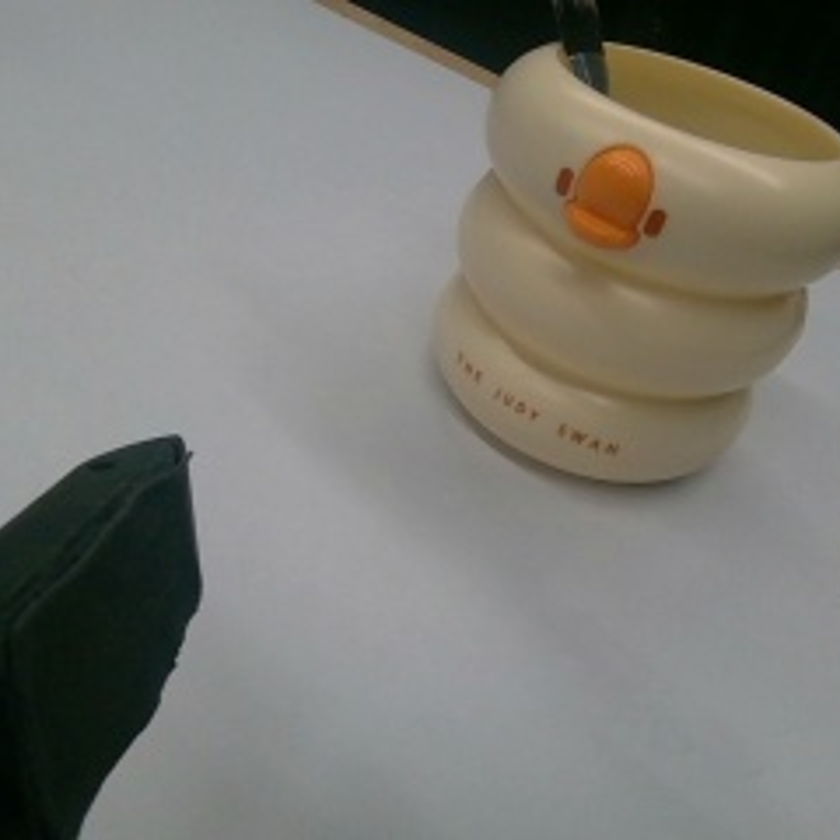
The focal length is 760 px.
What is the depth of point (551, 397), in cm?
20.3
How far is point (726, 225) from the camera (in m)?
0.167
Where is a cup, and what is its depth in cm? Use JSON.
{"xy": [666, 204], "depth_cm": 16.5}
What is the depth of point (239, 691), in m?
0.151
